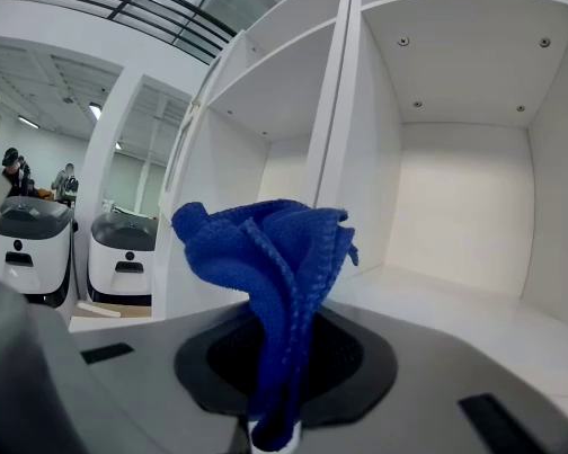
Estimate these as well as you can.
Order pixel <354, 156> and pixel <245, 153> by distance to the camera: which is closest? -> pixel <354, 156>
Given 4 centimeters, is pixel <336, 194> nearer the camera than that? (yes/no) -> no
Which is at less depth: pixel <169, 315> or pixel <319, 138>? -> pixel <319, 138>
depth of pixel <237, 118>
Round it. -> roughly 42 centimeters
